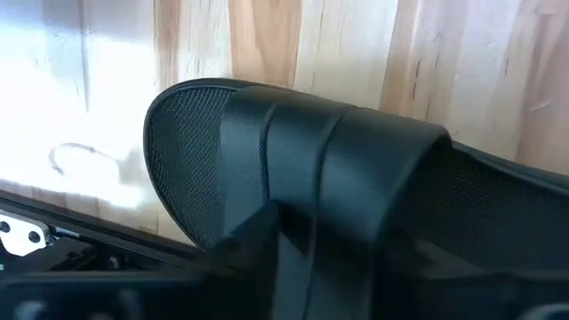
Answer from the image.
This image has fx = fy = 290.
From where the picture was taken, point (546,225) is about 5 in away.
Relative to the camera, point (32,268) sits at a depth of 6 in.
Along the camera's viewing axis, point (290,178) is 4 in out.
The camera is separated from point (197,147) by 6 in.
